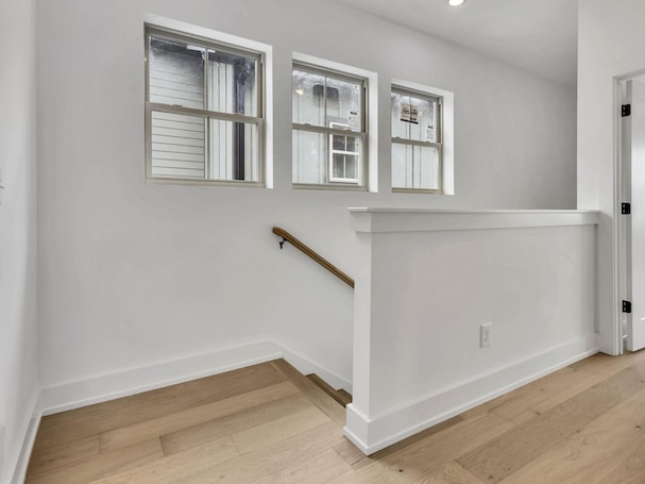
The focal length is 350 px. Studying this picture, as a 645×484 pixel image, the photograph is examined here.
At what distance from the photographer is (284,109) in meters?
2.50

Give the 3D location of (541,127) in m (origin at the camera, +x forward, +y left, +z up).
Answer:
(4.22, -2.58, 1.35)

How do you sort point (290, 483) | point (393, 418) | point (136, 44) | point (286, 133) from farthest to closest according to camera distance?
point (286, 133)
point (136, 44)
point (393, 418)
point (290, 483)

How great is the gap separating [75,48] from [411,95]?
264 cm

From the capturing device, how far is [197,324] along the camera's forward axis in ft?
7.19

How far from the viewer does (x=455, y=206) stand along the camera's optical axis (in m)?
3.45

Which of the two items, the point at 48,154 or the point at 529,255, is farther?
the point at 529,255

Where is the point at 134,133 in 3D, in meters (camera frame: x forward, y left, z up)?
(2.01, 1.08, 0.62)

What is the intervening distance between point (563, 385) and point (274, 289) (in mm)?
1844

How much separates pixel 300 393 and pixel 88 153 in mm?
1757

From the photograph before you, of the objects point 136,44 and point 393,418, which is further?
point 136,44

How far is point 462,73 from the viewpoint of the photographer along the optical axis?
3483 millimetres

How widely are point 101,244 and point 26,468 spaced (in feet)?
3.43

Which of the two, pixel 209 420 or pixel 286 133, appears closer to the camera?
pixel 209 420

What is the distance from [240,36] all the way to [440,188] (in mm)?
2238

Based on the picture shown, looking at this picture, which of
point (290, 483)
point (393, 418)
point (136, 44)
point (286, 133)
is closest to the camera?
point (290, 483)

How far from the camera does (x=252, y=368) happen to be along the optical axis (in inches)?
90.3

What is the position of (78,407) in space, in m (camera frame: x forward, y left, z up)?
(1.85, 1.30, -0.88)

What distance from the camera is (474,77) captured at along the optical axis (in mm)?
3574

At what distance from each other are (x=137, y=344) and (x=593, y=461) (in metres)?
2.26

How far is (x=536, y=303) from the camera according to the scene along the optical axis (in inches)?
85.2

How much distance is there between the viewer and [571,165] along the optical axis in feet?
15.1

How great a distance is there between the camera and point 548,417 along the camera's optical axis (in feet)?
5.75
